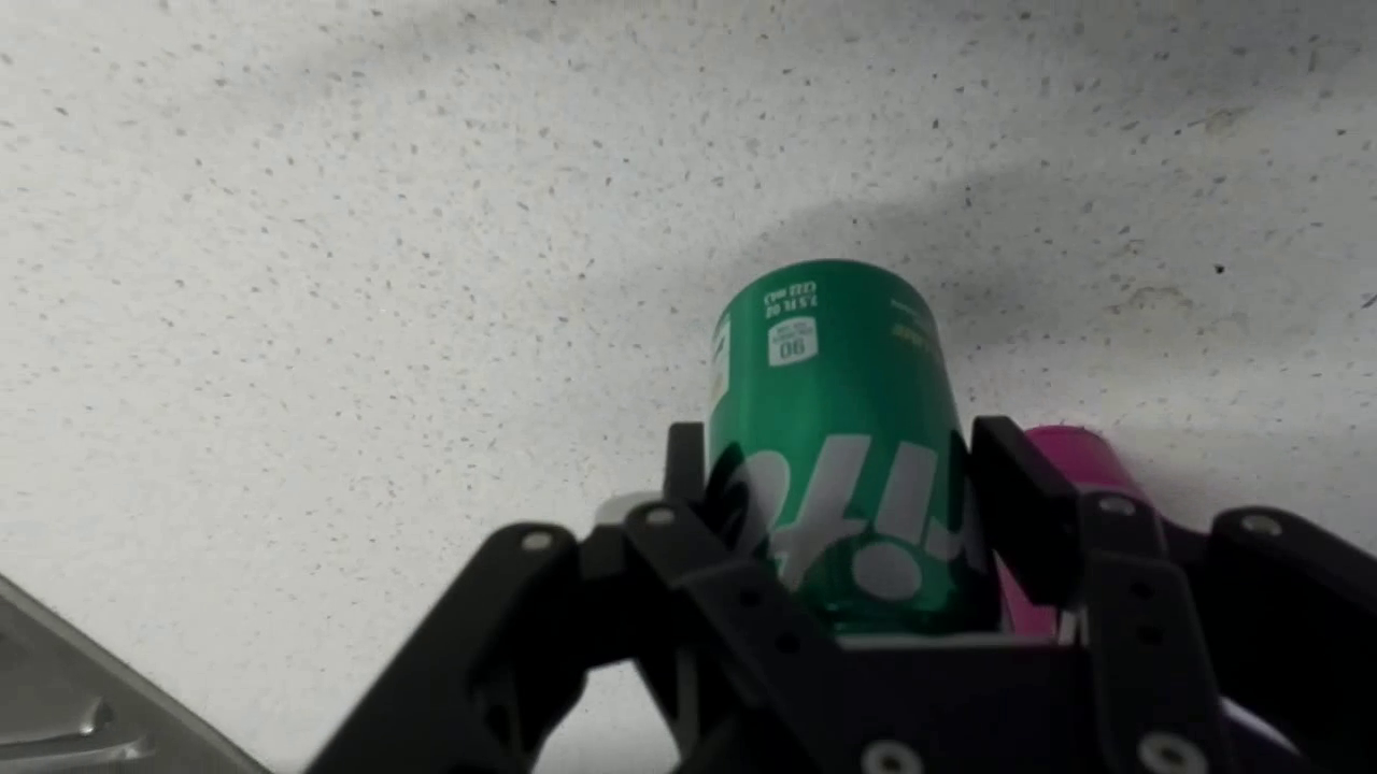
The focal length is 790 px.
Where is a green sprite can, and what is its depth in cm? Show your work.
Location: (838, 377)
Edges: (740, 475), (959, 432)
Size in the image = sqrt((959 - 740)^2 + (475 - 432)^2) = 223 px
Physical size ≈ 4.7 cm
Depth = focal length * physical size / size in the image = 790 * 4.7 / 223 = 16.7 cm
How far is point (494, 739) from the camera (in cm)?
8.7
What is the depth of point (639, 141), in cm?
23.6
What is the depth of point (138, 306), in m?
0.285
